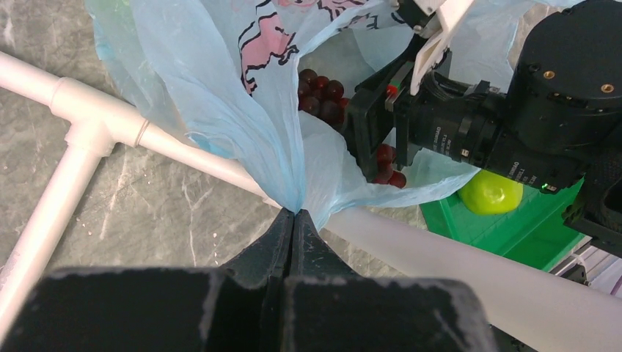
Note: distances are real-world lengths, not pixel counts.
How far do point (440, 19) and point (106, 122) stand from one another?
0.258m

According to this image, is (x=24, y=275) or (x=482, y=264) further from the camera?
(x=24, y=275)

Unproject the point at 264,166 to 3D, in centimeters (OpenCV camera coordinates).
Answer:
(-2.0, -0.5, 13.6)

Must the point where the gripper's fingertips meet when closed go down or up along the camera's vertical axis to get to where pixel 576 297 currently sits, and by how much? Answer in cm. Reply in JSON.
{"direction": "down", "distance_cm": 1.8}

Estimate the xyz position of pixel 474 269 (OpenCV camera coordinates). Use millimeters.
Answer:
(65, 36, 123)

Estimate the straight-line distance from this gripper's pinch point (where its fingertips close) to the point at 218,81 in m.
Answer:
0.074

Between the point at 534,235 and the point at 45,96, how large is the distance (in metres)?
0.653

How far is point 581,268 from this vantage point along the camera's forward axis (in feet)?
1.943

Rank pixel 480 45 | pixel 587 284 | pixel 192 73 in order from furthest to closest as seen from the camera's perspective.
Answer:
pixel 587 284 > pixel 480 45 > pixel 192 73

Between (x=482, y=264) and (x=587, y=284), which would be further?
(x=587, y=284)

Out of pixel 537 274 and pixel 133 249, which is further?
pixel 133 249

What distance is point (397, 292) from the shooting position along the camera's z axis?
3.3 centimetres

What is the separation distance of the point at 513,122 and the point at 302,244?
0.562 ft

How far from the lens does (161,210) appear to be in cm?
30.9

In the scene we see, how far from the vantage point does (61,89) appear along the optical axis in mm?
245

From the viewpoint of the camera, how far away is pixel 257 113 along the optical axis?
14.3 centimetres

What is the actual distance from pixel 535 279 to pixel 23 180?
0.359 m

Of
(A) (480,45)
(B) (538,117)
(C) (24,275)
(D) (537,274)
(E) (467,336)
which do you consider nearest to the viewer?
(E) (467,336)

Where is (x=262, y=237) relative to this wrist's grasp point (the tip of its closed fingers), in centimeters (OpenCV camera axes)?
(-1.0, 0.2, -4.4)

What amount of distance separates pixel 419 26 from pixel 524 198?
0.452m

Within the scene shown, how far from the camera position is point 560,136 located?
0.178 meters

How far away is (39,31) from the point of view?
262 millimetres

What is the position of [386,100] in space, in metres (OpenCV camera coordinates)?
(0.054, -0.055, 0.225)

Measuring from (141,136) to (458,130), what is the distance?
25.4cm

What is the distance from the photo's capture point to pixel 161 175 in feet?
1.005

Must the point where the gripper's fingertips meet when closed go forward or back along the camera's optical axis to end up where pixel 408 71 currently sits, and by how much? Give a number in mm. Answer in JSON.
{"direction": "forward", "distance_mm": 75}

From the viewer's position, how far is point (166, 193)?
0.309 metres
